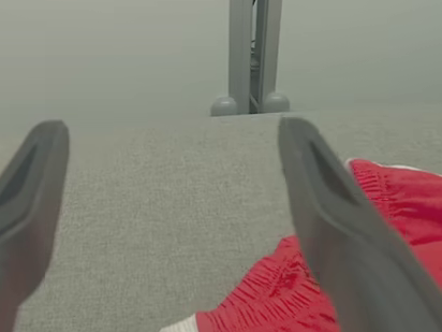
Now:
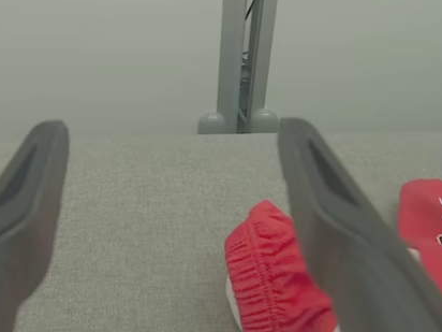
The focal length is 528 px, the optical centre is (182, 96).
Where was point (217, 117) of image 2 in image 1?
[229, 102]
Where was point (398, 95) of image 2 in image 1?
[407, 72]
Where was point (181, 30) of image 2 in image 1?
[190, 19]
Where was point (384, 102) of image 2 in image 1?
[393, 80]
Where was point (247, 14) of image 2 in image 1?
out of view
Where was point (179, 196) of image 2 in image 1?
[199, 172]
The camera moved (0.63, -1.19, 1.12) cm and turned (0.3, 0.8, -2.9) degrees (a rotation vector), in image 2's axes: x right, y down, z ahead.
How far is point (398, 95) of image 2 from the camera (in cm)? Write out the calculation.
In image 1: (407, 72)
Lens distortion: small
Without the rotation = (407, 72) rotated by (-0.3, -0.8, 2.9) degrees = (399, 86)
Disparity in y = 86 - 95 = -9 px, too small to triangulate
Depth by eye ≈ 76.3 cm
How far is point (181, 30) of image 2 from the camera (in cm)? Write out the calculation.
In image 1: (190, 19)
Lens distortion: small
Without the rotation = (190, 19) rotated by (-0.3, -0.8, 2.9) degrees = (186, 22)
Disparity in y = 22 - 30 = -8 px, too small to triangulate
Depth by eye ≈ 69.7 cm
